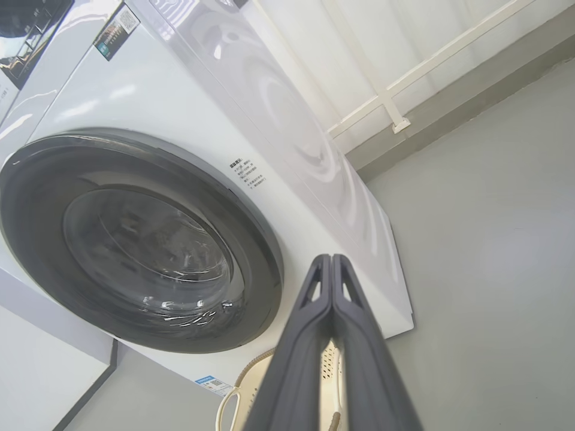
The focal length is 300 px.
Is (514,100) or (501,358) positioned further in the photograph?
(514,100)

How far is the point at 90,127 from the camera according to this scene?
1.412 ft

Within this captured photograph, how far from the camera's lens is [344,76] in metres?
1.222

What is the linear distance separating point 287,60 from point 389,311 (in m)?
1.067

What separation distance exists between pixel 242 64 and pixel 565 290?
2.241ft

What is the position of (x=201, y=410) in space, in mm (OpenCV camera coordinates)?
(-272, 614, 905)

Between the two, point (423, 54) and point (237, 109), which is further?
point (423, 54)

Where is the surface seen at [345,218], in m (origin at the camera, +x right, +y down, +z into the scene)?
(0.113, 0.007, 0.566)

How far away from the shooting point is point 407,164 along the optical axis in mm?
1154

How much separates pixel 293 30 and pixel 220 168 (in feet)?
3.215

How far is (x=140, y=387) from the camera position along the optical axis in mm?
1356

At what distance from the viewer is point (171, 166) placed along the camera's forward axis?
0.400 metres

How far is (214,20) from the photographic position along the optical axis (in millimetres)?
523

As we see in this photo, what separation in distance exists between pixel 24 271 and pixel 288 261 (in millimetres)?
489

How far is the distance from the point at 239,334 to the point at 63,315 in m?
1.820

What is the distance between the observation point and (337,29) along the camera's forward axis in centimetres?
112.7

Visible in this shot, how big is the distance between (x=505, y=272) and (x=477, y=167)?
0.424m

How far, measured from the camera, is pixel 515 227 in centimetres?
60.8

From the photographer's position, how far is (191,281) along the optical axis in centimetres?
63.8

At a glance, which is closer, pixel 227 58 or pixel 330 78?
pixel 227 58

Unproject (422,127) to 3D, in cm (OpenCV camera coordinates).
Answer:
(52.4, -34.5, 112.2)

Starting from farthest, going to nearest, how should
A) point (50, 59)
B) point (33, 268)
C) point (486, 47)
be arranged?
1. point (486, 47)
2. point (33, 268)
3. point (50, 59)

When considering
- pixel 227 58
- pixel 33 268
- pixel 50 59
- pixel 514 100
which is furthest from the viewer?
pixel 514 100
